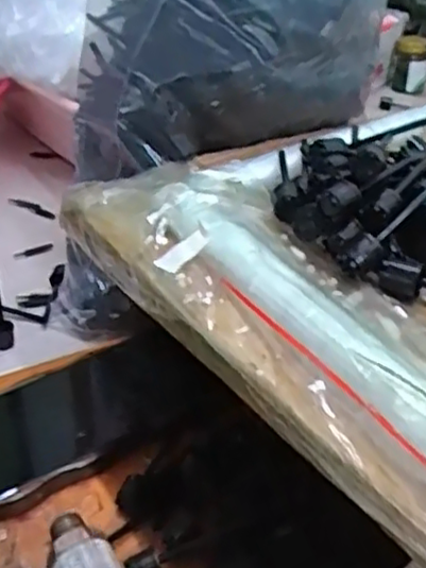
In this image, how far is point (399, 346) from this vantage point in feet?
0.849

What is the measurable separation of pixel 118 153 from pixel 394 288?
0.237m

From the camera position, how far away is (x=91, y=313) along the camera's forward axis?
0.492 metres

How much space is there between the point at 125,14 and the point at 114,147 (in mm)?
85

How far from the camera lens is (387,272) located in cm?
29.7

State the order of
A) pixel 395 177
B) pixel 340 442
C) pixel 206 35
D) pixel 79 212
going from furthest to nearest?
pixel 206 35 > pixel 79 212 > pixel 395 177 > pixel 340 442

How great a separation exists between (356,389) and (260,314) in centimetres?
5.6

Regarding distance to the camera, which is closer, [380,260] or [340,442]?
[340,442]

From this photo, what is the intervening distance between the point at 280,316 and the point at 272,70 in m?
0.196

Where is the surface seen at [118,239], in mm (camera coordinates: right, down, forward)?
(-45, -21, 344)

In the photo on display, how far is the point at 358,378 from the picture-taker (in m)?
0.240

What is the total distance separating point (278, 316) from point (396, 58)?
771 mm

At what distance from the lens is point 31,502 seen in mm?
376

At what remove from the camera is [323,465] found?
0.759 feet

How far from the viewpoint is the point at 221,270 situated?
30.2 centimetres

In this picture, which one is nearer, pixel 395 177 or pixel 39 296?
pixel 395 177

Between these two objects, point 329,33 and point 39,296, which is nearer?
point 329,33

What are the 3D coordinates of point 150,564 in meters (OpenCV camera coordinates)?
(-0.029, 0.130, 0.340)

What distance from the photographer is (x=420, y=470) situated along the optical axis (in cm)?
21.3

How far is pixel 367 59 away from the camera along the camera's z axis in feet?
1.527

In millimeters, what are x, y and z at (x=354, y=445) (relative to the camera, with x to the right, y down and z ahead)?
(45, 51, 229)

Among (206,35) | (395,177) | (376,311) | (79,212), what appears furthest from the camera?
(206,35)

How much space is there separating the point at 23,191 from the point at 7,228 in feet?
0.176
